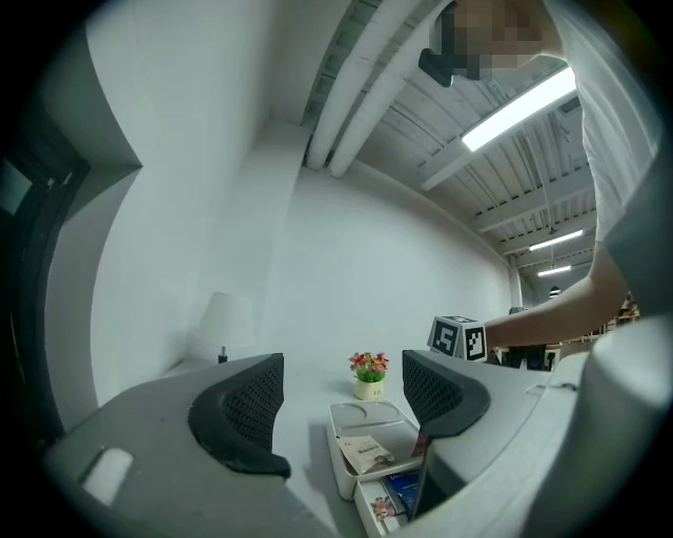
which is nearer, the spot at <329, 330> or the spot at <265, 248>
Going with the spot at <265, 248>.

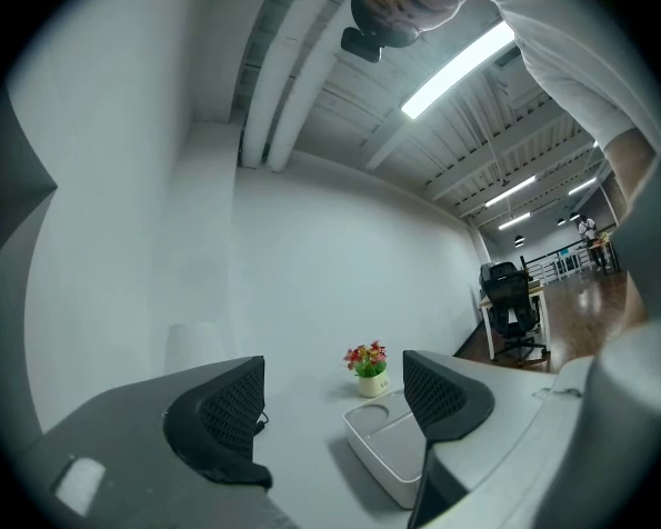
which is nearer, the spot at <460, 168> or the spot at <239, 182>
Going with the spot at <239, 182>.

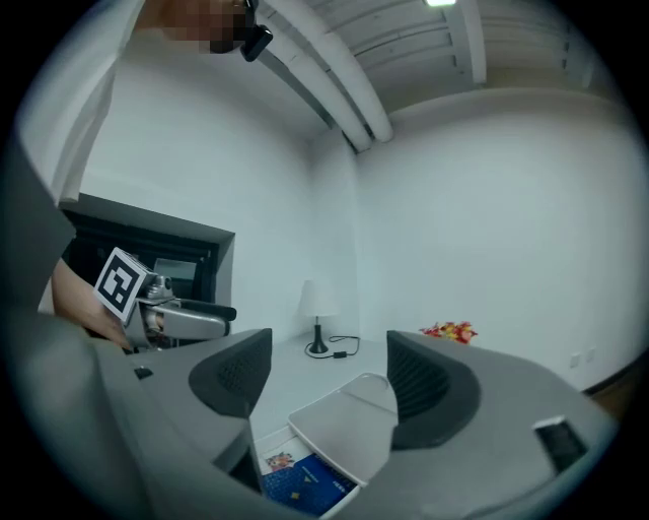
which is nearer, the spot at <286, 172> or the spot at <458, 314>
Going with the spot at <458, 314>.

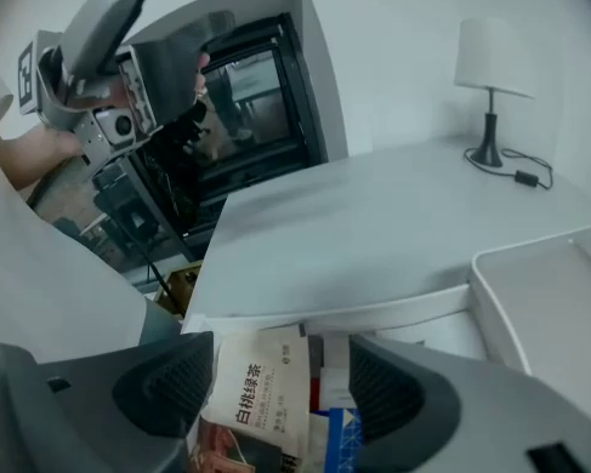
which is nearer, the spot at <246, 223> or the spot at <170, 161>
Going with the spot at <246, 223>.

